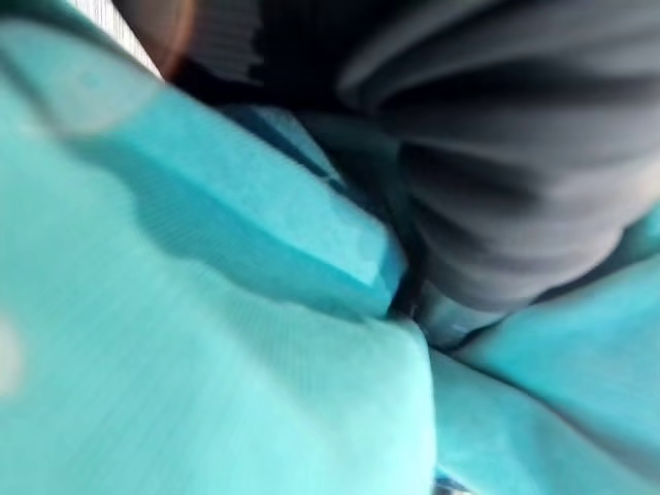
**Question:** depth of point 345,61
(in cm)
**Answer:** 6.6

**Question:** Depth ordering question: point 508,396 in front of point 573,34 relative to the camera? Yes or no?
**Answer:** No.

**Question:** Measure the straight-line distance from point 573,34 to point 345,61. (in cm)
**Answer:** 4.0

**Question:** What distance is point 207,296 from the camera at (cm)?
**Answer:** 6.3

**Question:** Point 405,146 — depth (cm)?
**Answer:** 7.1

**Question:** For point 121,461 and point 491,237, which is farther from the camera?
**Answer:** point 491,237

